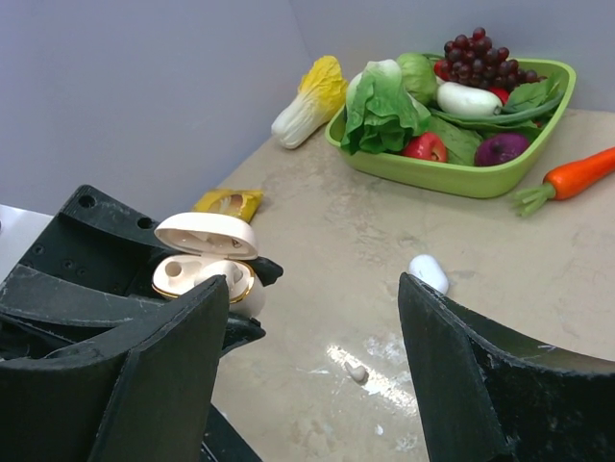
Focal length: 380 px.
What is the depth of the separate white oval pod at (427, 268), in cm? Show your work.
Real size ≈ 5.4 cm
Edges: (412, 259), (448, 282)
Apparent size = sqrt((448 - 412)^2 + (282 - 259)^2) = 43 px
Depth = focal length * real size / apparent size = 380 * 5.4 / 43 = 47.7 cm
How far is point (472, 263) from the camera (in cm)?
49.9
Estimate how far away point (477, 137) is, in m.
0.590
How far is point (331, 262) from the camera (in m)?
0.585
